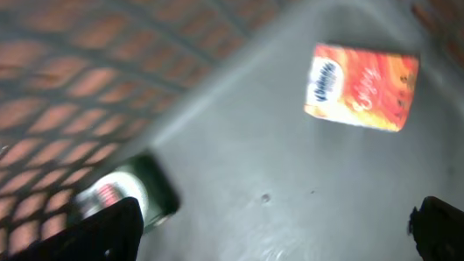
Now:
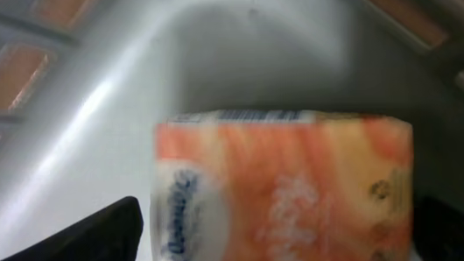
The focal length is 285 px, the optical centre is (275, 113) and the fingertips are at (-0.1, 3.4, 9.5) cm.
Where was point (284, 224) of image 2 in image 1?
[366, 85]
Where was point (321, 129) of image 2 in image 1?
[385, 54]
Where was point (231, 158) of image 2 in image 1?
[348, 60]
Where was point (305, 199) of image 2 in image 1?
[375, 77]
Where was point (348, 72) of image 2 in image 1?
[398, 41]
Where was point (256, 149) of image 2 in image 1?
[359, 58]
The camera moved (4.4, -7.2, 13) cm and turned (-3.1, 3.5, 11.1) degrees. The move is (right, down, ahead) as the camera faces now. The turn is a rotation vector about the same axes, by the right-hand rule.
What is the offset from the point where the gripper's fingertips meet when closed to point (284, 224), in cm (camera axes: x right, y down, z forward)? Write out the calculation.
Match in image 1: (366, 85)
Lens distortion: small
With the camera's turn undone = (366, 85) rotated by (3.1, -3.5, -11.1) degrees = (339, 55)
Parallax in y = 55 - 224 = -169 px
Pixels from centre = 55 - 113 = -58 px
Depth = (focal length · move down - pixels from centre · move ahead) / parallax = (285 · (-7.2) - (-58) · 13) / (-169) = (-2052 - (-754)) / (-169) = -1298 / (-169) = 7.7 cm
Right of the camera = (x - centre x) · depth / focal length = (284 - 275) · 7.7 / 285 = 0.2 cm
Down from the camera = (y - centre y) · depth / focal length = (224 - 113) · 7.7 / 285 = 3.0 cm
Offset = (right, down, depth) - fingertips = (0.2, 3.0, 7.7) - (-0.1, 3.4, 9.5) = (0.3, -0.4, -1.8) cm
Between the fingers? maybe
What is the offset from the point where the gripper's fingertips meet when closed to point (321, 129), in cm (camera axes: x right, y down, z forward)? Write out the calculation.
Match in image 1: (385, 54)
Lens distortion: small
With the camera's turn undone = (385, 54) rotated by (3.1, -3.5, -11.1) degrees = (352, 21)
Parallax in y = 21 - 129 = -108 px
Pixels from centre = 21 - 113 = -92 px
Depth = (focal length · move down - pixels from centre · move ahead) / parallax = (285 · (-7.2) - (-92) · 13) / (-108) = (-2052 - (-1196)) / (-108) = -856 / (-108) = 7.9 cm
Right of the camera = (x - centre x) · depth / focal length = (321 - 275) · 7.9 / 285 = 1.3 cm
Down from the camera = (y - centre y) · depth / focal length = (129 - 113) · 7.9 / 285 = 0.4 cm
Offset = (right, down, depth) - fingertips = (1.3, 0.4, 7.9) - (-0.1, 3.4, 9.5) = (1.4, -3.0, -1.6) cm
Between the fingers? no
